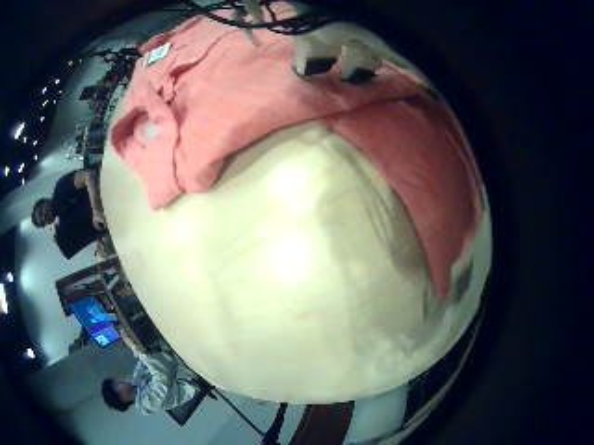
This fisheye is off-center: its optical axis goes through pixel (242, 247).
### Camera-to-spot at pixel column 214, row 288 range? (Unit: cm)
12.5 centimeters

### What is the distance between the camera and the spot at pixel column 238, row 288? (Unit: cm)
11.0 centimeters

### Is it the spot at pixel column 166, row 262 or the spot at pixel column 171, row 362 that's farther from the camera?
the spot at pixel column 171, row 362

